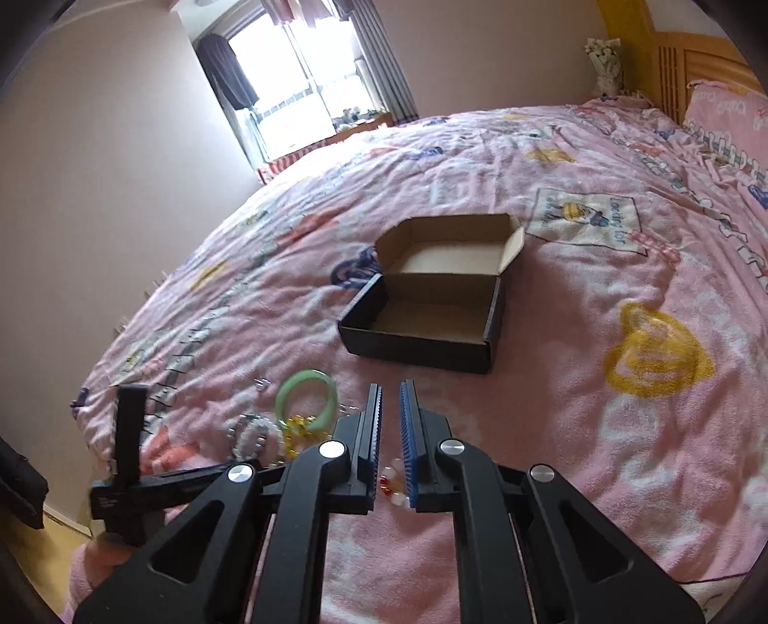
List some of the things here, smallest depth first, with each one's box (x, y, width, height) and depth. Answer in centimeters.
red and white bracelet: [379, 458, 32, 52], 20.6 cm
green jade bangle: [275, 370, 63, 62], 26.9 cm
black cardboard box: [338, 214, 187, 159], 33.5 cm

